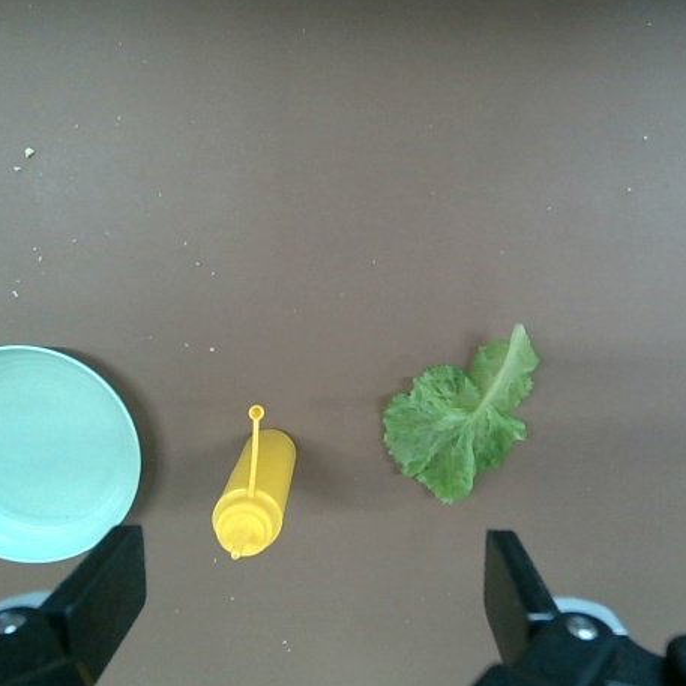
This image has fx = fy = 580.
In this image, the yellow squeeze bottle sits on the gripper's left.
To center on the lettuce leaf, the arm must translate right.
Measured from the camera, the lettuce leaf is 20.5 inches away.
